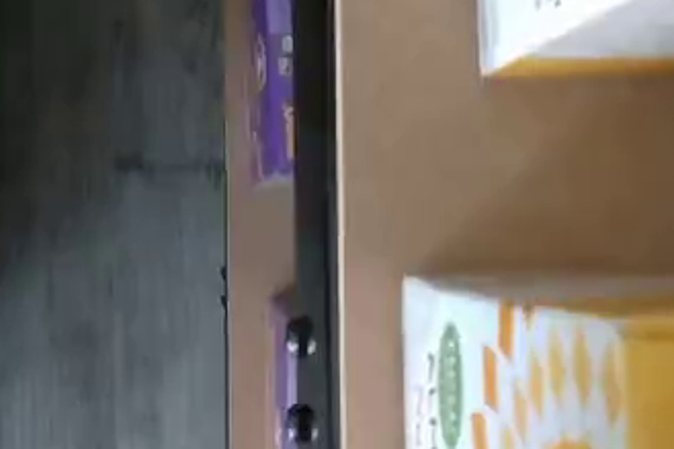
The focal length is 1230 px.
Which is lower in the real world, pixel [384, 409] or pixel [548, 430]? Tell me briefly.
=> It's pixel [384, 409].
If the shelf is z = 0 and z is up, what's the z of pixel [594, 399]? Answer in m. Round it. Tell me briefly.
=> Its height is 0.13 m.
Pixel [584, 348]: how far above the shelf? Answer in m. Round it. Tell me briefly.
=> It's 0.12 m up.
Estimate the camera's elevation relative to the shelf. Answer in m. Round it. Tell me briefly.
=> The camera is at 0.25 m.
